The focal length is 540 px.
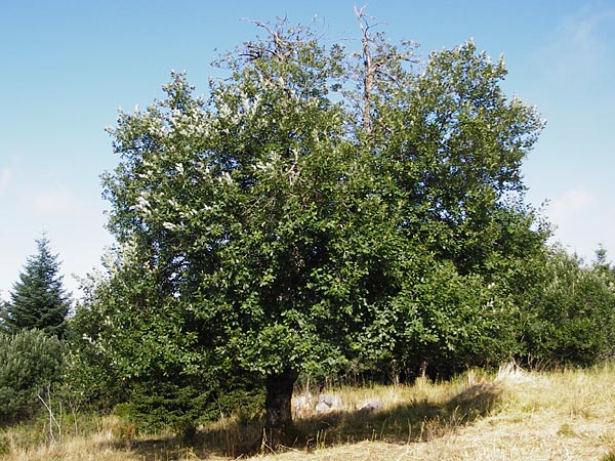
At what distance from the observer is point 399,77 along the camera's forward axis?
16656 millimetres

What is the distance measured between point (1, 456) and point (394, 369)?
14734 millimetres

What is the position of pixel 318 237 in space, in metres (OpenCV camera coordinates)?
(0.21, 0.13, 10.53)

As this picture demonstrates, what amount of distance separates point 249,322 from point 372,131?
5.84 meters

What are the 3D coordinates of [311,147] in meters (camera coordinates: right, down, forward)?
(0.08, -1.77, 11.34)

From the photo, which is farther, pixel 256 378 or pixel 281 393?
pixel 256 378

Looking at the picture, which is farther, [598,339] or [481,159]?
[598,339]

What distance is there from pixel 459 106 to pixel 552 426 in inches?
303

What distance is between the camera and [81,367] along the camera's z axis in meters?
12.1

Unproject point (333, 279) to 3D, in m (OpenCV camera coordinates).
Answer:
(0.49, 0.91, 9.97)

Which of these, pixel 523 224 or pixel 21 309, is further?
pixel 21 309

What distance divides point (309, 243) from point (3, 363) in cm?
1807

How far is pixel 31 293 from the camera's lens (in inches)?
1148

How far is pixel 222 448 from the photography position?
555 inches

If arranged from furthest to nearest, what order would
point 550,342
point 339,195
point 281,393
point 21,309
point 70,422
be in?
1. point 21,309
2. point 550,342
3. point 70,422
4. point 281,393
5. point 339,195

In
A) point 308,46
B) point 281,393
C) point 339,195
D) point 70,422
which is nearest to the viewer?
point 339,195

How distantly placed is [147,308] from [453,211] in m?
7.03

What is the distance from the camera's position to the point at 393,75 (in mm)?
16969

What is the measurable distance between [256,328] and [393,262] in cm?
298

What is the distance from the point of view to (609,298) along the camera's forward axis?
80.8 feet

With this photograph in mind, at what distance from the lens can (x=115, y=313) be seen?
458 inches

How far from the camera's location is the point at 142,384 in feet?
50.4

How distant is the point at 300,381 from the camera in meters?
23.0
